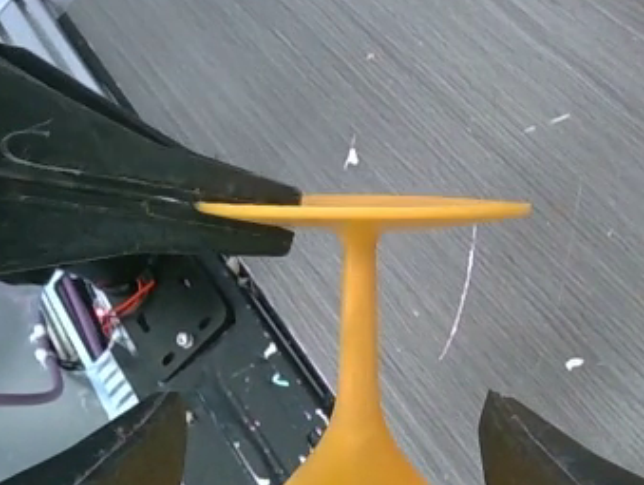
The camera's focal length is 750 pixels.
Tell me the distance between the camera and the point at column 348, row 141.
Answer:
About 0.484 m
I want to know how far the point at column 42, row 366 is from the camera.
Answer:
About 0.547 m
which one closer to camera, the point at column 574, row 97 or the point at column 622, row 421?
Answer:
The point at column 622, row 421
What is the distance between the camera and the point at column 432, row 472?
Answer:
About 0.392 m
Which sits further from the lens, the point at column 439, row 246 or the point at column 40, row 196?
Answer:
The point at column 439, row 246
